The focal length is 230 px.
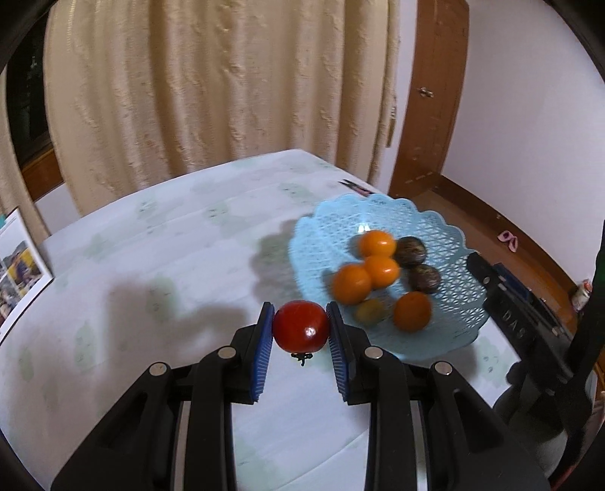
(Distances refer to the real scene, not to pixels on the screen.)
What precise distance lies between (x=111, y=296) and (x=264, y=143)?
696mm

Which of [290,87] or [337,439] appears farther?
[290,87]

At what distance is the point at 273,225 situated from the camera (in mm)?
320

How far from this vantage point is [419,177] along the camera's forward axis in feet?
5.733

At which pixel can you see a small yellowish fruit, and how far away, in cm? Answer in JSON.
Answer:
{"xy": [371, 311], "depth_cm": 20.2}

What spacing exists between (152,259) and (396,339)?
0.300 m

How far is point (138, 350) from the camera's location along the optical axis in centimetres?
17.4

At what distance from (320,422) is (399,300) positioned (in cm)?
13.0

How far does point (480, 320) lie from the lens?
154mm

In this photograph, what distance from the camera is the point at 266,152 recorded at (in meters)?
0.779

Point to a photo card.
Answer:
(19, 272)

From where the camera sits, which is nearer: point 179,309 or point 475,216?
point 179,309

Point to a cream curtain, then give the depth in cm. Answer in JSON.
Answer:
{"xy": [212, 94], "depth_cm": 51.1}

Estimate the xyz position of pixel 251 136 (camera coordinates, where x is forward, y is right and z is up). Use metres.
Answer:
(0.706, -0.164, 0.380)

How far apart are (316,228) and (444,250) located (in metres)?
0.164

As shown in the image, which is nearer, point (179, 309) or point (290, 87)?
point (179, 309)

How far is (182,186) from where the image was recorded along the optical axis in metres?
0.383

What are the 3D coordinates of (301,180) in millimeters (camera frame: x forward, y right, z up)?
(420, 3, 129)

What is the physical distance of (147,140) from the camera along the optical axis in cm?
50.1

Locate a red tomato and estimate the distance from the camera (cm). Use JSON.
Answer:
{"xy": [301, 325], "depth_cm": 10.3}

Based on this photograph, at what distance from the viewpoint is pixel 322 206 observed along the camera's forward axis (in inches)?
10.27

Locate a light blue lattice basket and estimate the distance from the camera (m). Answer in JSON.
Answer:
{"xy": [446, 230], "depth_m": 0.252}
